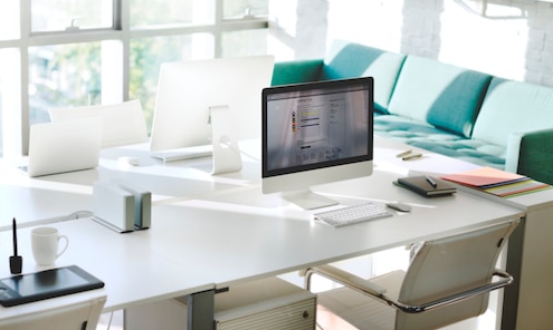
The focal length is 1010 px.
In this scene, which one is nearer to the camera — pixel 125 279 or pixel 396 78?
pixel 125 279

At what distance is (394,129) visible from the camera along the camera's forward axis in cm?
633

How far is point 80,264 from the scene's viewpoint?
123 inches

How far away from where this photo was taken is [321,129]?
3.87m

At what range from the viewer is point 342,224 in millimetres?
3657

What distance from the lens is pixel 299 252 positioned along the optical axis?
3376 millimetres

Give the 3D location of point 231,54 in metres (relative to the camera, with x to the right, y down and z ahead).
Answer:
(-0.35, -0.86, 7.81)

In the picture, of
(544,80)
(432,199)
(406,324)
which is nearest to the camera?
(406,324)

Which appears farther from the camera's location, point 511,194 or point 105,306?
point 511,194

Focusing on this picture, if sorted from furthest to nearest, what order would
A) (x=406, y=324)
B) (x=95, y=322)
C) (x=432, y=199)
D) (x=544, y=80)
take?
(x=544, y=80), (x=432, y=199), (x=406, y=324), (x=95, y=322)

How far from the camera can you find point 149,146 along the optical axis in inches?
180

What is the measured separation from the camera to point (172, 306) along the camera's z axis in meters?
3.25

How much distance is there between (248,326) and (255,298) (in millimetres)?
164

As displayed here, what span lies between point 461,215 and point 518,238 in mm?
234

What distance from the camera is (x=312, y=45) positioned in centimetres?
771

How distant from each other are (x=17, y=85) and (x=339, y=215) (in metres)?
3.49

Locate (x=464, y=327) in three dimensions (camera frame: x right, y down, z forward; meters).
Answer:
(0.75, 0.65, 4.05)

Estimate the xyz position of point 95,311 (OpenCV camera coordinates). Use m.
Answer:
(-0.46, 0.38, 2.59)

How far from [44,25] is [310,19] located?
2.08 meters

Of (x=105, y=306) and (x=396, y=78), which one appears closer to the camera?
(x=105, y=306)

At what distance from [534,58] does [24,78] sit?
324 centimetres

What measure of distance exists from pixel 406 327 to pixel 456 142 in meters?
2.80

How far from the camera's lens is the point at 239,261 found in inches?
128
